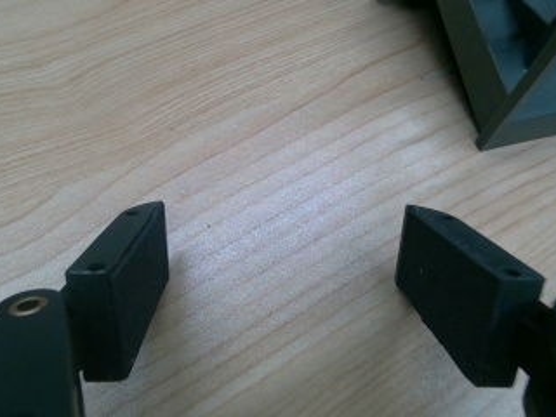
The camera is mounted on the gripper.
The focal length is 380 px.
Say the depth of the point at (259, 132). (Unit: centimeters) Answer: 13.1 centimeters
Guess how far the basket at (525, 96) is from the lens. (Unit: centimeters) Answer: 11.5 centimeters
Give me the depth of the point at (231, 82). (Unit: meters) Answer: 0.142 meters
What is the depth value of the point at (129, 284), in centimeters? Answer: 6.7 centimeters
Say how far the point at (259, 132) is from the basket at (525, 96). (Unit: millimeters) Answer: 80 millimeters
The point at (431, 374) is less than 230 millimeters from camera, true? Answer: yes
